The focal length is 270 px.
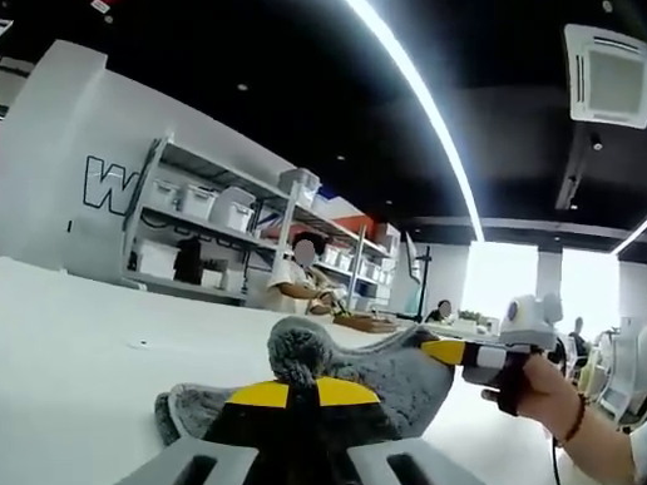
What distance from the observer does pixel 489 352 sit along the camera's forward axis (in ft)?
0.71

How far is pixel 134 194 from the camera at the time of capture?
82.10 inches

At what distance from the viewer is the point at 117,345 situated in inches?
11.52

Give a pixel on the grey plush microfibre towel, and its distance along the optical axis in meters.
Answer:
[394, 380], 0.207 meters

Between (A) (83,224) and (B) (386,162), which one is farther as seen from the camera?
(B) (386,162)

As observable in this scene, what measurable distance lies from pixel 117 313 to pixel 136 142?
2423mm

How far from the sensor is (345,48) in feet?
6.11

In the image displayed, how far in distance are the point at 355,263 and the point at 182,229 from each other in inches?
95.38

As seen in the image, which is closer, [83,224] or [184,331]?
[184,331]

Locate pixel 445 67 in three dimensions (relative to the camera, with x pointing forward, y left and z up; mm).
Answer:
(1875, -1172, 1633)

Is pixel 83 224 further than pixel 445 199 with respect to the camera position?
No

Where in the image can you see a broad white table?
(43, 361)

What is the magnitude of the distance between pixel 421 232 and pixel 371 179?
2571mm

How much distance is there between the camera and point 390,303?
5588 mm

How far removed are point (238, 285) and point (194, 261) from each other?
527 millimetres

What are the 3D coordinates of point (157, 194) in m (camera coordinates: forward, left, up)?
(1.897, 1.384, 0.427)

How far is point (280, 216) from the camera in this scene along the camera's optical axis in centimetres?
345.7

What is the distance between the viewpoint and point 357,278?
4.31 metres

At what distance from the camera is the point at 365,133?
10.000 ft
